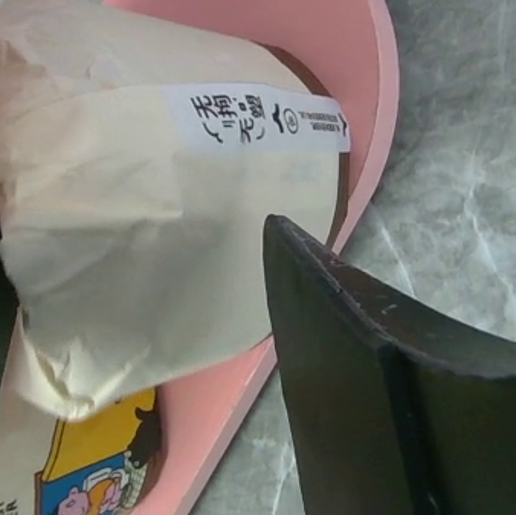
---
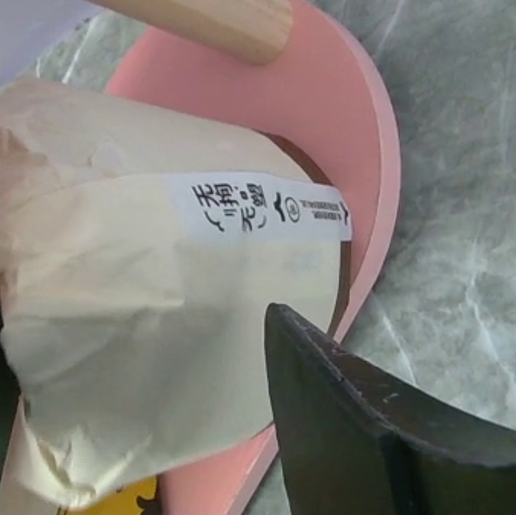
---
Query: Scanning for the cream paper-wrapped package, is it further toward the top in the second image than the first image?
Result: No.
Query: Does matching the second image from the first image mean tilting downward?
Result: No.
